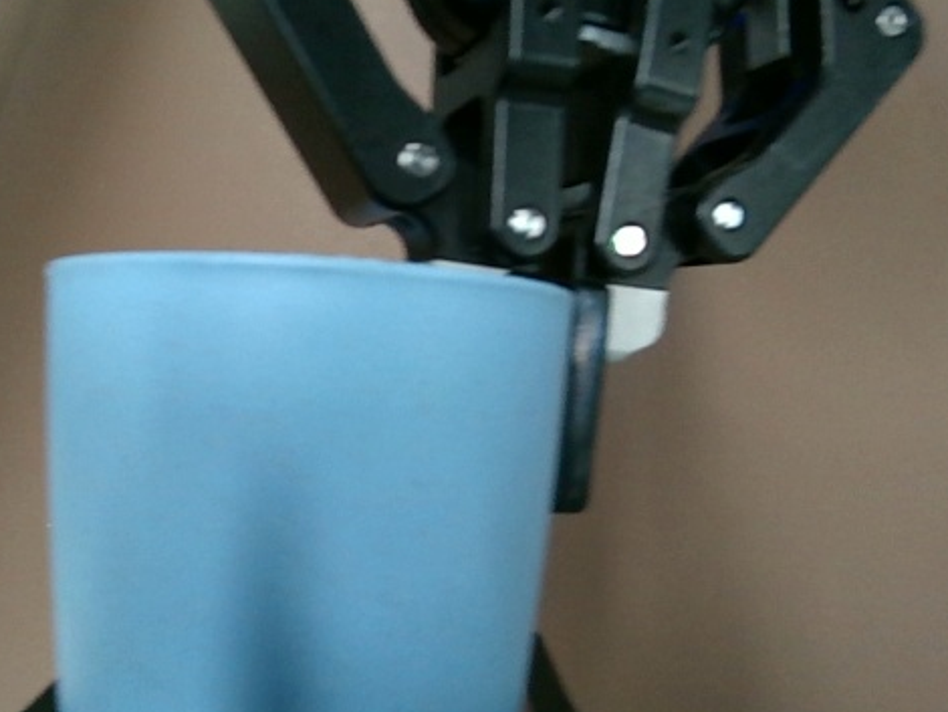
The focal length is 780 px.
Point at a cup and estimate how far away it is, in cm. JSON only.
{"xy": [305, 446], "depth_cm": 9.4}
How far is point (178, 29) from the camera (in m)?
0.570
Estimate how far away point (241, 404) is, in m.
0.093
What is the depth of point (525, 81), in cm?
12.2
